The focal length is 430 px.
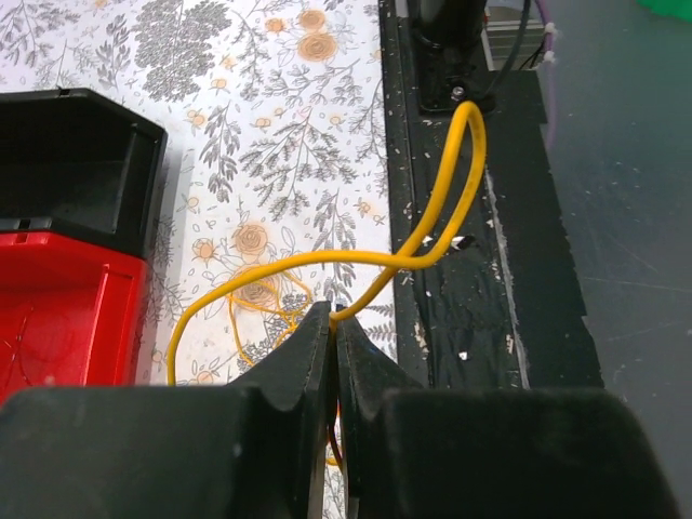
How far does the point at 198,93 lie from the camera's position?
411 millimetres

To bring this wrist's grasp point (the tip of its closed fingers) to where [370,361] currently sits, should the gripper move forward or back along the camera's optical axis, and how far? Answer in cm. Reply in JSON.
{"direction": "back", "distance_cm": 5.7}

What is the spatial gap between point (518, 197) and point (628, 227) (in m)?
0.089

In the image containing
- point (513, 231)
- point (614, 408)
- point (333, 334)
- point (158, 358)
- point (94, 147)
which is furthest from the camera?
point (94, 147)

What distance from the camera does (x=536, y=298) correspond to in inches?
12.56

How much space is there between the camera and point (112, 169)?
0.379 metres

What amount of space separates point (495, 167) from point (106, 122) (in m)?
0.325

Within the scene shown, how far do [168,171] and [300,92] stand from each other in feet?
0.474

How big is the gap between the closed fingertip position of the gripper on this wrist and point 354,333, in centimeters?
3.8

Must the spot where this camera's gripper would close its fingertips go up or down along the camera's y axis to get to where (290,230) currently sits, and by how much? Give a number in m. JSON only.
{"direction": "up", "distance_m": 0.045}

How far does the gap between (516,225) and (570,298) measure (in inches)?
2.76

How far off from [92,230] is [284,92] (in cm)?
21.8

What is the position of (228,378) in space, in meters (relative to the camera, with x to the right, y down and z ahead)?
(-0.079, 0.084, 0.307)

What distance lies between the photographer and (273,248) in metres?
0.345

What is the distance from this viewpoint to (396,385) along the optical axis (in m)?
0.080

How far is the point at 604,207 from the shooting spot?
0.347 meters

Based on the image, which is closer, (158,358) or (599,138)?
(158,358)

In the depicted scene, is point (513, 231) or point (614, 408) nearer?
point (614, 408)

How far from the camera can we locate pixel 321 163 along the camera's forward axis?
37.4 centimetres

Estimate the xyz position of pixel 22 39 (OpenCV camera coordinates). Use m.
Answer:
(-0.339, -0.241, 0.451)

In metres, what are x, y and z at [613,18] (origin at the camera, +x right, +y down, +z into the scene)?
(0.282, -0.249, 0.427)

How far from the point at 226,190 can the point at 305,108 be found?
11.0 cm

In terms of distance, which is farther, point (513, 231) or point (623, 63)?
point (623, 63)

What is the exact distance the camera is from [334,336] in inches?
4.88

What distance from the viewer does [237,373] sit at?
308 mm

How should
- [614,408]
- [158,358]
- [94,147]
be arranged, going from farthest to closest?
[94,147], [158,358], [614,408]

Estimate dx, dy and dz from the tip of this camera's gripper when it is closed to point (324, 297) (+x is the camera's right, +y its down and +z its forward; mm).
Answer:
(-8, 9, 178)
